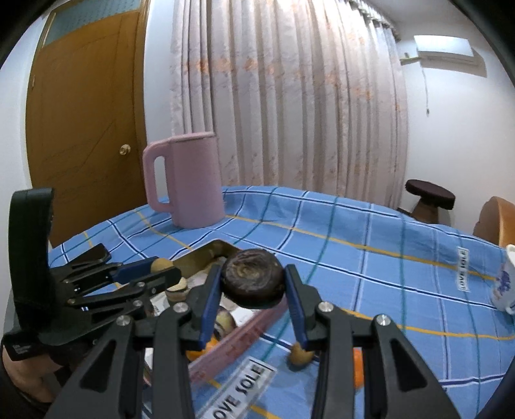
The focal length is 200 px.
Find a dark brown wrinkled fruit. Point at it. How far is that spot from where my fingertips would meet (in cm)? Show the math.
Where the fingertips would meet: at (253, 275), depth ≈ 12.9 cm
Dark brown wrinkled fruit: at (253, 281), depth ≈ 10.4 cm
Ahead = object depth - fingertip depth = 10.4 - 12.9 = -2.5 cm
Right of the fingertips ≈ 0.0 cm
Down from the fingertips ≈ -0.4 cm
Total distance = √(ahead² + right² + down²) = √((-2.5)² + 0.0² + (-0.4)²) = 2.5 cm
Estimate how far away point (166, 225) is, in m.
0.465
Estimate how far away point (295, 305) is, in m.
0.083
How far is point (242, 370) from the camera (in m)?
0.158
